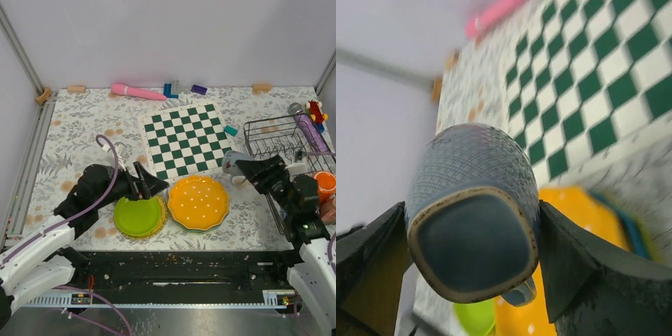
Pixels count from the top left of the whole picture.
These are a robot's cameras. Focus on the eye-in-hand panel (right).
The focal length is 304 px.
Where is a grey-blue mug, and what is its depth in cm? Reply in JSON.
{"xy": [474, 211], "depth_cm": 10.1}
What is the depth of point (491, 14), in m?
0.64
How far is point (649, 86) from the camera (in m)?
0.30
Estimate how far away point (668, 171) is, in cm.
27.1
